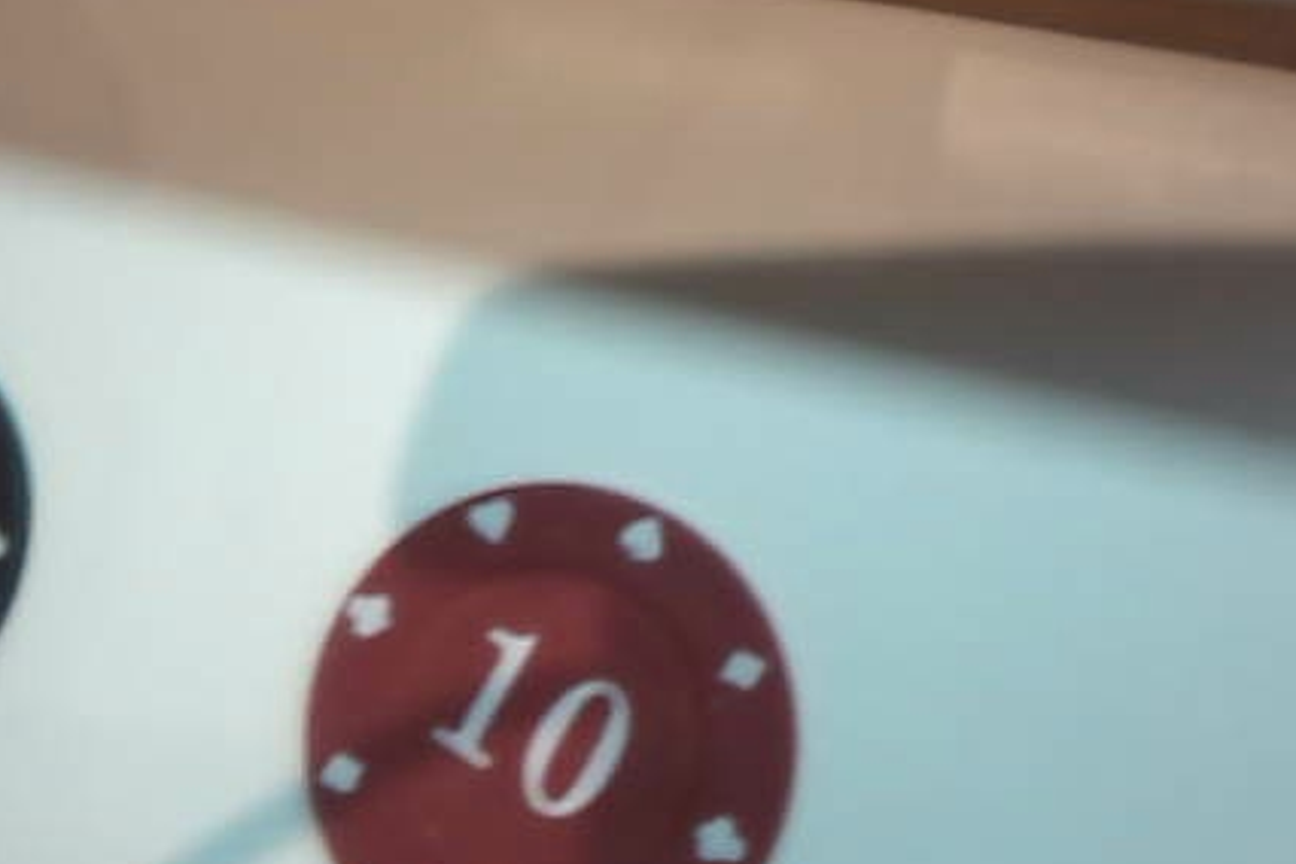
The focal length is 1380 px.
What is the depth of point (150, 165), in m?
0.120
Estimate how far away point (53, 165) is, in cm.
12.2
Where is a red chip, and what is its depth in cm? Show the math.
Pixel: (555, 713)
Edges: (308, 740), (792, 740)
Apparent span = 792 - 308 = 484 px
Real span ~ 3.8 cm
Depth = focal length * real span / apparent span = 1380 * 3.8 / 484 = 10.8 cm
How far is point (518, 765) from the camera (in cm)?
10.6
